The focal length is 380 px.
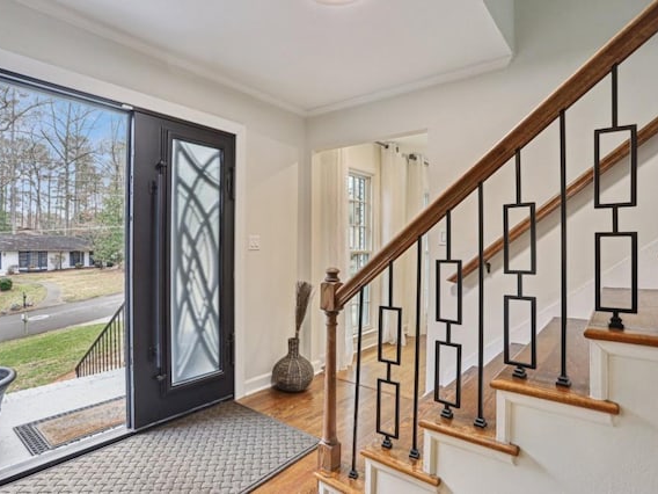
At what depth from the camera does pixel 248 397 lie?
3.11 metres

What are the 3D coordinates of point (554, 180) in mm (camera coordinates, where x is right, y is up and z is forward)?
(1393, 413, 2429)

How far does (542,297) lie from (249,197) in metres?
2.21

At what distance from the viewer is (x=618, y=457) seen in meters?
1.16

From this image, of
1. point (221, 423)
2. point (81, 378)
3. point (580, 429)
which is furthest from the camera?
point (81, 378)

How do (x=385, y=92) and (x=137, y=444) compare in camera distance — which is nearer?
(x=137, y=444)

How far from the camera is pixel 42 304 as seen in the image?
308 centimetres

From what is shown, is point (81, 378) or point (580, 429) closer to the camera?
point (580, 429)

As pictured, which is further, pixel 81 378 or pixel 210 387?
pixel 81 378

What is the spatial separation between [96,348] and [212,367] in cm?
137

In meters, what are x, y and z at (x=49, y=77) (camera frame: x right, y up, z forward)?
(-1.50, 0.91, 2.00)

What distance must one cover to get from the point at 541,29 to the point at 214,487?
10.8 feet

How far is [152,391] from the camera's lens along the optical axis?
8.21 feet

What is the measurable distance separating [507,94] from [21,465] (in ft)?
11.9

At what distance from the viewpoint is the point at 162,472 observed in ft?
6.69

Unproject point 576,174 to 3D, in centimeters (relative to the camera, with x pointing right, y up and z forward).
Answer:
(149, 44, 237)

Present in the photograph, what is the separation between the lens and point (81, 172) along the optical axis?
117 inches

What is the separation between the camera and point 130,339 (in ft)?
7.93

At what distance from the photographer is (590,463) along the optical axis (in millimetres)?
1188

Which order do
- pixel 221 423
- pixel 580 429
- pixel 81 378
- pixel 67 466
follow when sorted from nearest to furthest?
1. pixel 580 429
2. pixel 67 466
3. pixel 221 423
4. pixel 81 378

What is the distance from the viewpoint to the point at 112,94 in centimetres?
226

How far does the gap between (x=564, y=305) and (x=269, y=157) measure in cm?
260

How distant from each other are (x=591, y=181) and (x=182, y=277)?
258 cm
